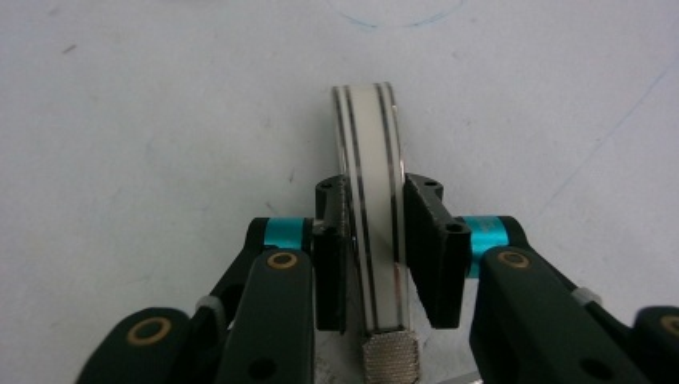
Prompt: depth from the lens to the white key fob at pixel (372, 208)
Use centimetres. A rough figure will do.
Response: ~9 centimetres

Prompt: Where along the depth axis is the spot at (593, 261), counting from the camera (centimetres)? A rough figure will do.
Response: ~12 centimetres

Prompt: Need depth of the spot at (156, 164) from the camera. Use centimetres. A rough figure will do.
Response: ~11 centimetres

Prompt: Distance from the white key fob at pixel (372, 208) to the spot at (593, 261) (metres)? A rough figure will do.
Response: ~0.08 metres

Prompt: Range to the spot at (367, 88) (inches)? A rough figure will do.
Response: ~4 inches

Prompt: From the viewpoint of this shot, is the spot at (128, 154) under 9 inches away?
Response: Yes

